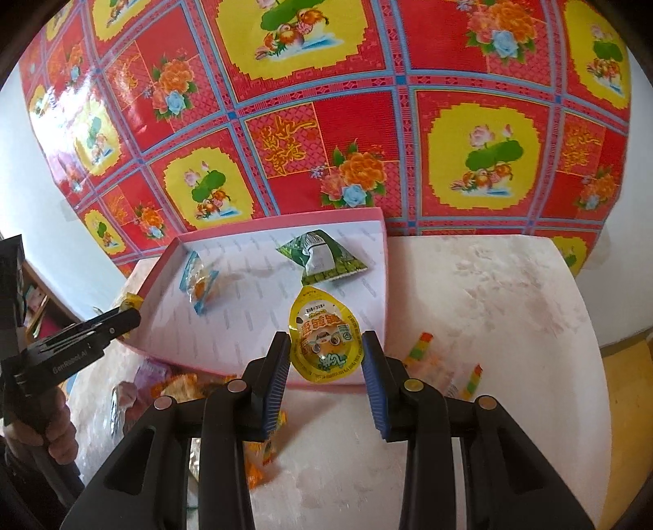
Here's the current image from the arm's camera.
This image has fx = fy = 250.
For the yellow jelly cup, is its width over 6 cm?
no

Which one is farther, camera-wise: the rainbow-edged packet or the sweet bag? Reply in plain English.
Probably the sweet bag.

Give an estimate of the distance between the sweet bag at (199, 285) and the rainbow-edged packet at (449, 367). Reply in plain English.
Approximately 24.2 cm.

